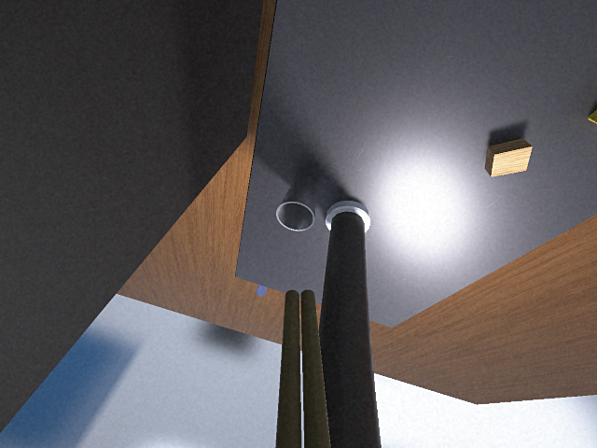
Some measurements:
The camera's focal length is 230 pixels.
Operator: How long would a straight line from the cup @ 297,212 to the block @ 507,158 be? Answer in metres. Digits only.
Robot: 0.321
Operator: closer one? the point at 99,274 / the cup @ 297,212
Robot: cup @ 297,212
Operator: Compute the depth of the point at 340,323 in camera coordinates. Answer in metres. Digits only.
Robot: 0.271
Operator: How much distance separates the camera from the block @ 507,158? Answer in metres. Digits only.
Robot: 0.314
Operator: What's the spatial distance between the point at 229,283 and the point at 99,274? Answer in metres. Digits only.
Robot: 2.328
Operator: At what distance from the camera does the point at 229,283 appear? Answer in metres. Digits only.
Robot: 2.766
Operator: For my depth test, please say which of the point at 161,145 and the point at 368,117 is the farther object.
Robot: point at 161,145
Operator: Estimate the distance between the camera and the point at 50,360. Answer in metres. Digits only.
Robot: 0.491
